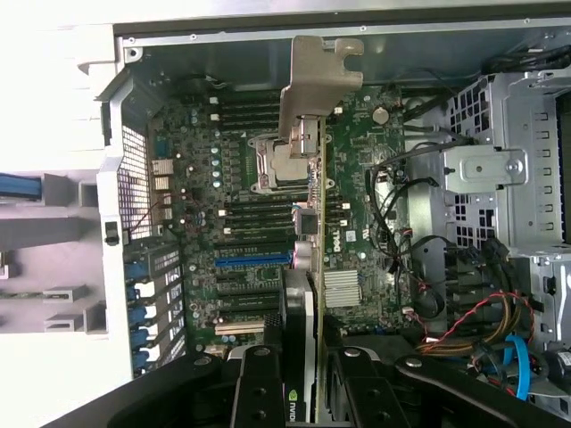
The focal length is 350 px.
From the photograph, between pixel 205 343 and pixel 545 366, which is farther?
pixel 205 343

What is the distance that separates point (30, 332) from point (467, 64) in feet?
2.022

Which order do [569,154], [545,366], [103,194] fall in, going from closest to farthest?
[103,194] < [545,366] < [569,154]

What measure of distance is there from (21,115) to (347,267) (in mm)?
460

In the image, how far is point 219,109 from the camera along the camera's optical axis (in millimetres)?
420

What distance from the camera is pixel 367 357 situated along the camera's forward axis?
103 mm

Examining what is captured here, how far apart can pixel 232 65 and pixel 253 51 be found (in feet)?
0.149

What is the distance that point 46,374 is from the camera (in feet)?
1.491

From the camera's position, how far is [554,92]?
0.354m

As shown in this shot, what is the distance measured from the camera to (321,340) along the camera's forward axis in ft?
0.420

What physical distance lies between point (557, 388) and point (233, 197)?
0.382m

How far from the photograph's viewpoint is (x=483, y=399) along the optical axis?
0.081 meters

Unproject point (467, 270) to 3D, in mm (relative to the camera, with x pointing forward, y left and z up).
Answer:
(367, -193, -55)

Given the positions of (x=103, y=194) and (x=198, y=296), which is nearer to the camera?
(x=103, y=194)

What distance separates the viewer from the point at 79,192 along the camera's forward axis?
0.404m

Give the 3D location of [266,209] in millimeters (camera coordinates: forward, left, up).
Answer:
(432, 23, 10)

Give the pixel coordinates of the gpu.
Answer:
(317, 224)

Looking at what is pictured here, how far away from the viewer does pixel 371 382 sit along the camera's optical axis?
0.088m

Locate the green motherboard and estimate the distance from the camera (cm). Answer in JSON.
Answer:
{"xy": [193, 160], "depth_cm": 43.0}
